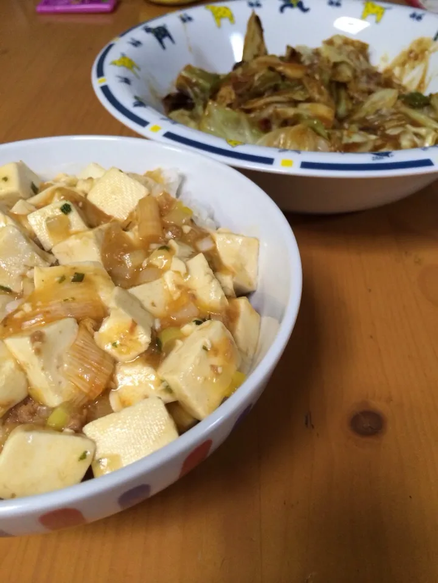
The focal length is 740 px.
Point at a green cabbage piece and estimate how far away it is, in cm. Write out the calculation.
Pixel: (229, 124)
Edges: (203, 115), (261, 136)
Size in pixels = √((261 - 203)² + (136 - 115)²) = 62 px
Real size ≈ 3.2 cm
Depth = focal length · real size / size in pixels = 740 · 3.2 / 62 = 38.2 cm
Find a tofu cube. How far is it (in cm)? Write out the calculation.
Pixel: (202, 368)
Edges: (187, 411), (219, 321)
Size in pixels = √((219 - 187)² + (411 - 321)²) = 96 px
Real size ≈ 3.1 cm
Depth = focal length · real size / size in pixels = 740 · 3.1 / 96 = 23.9 cm
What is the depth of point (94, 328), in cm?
26.0
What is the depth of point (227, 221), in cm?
31.4
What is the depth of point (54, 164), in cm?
33.4
